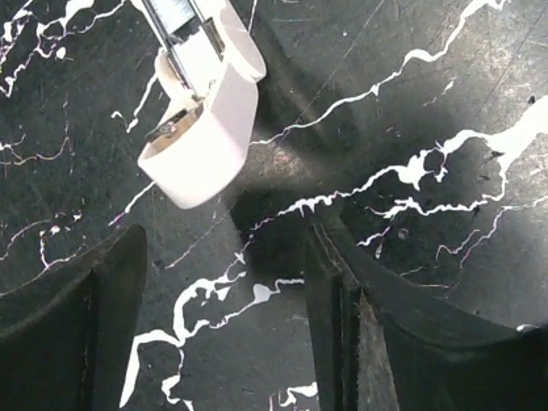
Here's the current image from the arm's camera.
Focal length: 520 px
At what distance from the camera does the point at 182,21 appear, in m? Roughly is fine. Digits only.
=> 0.16
Find the distance between the point at 116,51 and the point at 264,343. [m] Roughly is fine. Digits only.
=> 0.12
Quick one: depth of the point at 116,51, in m? Roughly is fine. Digits only.
=> 0.19
The point at 91,301 is how far from the camera, in m? Roughly is fine. Digits only.
=> 0.09
How far does the point at 264,343 lie from the point of view of this shot, in m? Roughly is fine. Digits only.
=> 0.19
camera to the point at 293,401 distance pls
[m] Roughly is fine. Digits only.
=> 0.19
Give me the direct distance from the point at 182,21 to the point at 293,401. [m] Roughly is fine. Digits only.
=> 0.14
